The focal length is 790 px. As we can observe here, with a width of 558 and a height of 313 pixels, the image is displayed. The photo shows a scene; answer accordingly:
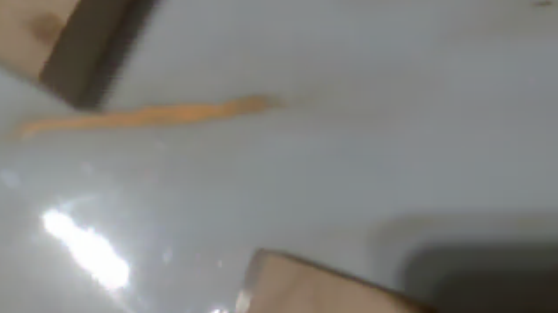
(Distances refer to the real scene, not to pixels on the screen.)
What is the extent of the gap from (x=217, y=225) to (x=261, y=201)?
0.016 m

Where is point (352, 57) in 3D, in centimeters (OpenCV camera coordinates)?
(2.4, -3.2, 26.4)

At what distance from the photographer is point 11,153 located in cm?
25.5

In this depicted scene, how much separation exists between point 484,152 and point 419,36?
1.70 inches

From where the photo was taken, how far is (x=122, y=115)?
10.19 inches

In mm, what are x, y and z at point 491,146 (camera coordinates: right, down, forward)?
(68, -3, 263)

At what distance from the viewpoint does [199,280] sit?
9.97 inches

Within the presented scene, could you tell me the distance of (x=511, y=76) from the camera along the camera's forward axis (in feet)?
0.871

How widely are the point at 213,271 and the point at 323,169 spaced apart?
4.8 cm

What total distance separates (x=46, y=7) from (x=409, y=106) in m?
0.118

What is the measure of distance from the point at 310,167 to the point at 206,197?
0.035 m

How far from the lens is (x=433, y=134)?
10.33 inches

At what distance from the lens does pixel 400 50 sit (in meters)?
0.265

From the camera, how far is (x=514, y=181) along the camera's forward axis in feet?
0.858

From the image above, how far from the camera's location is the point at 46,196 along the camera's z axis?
0.254 m

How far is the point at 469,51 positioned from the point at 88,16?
122 millimetres

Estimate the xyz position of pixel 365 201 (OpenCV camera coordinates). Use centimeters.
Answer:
(2.8, 1.5, 25.9)

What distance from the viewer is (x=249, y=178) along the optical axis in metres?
0.258
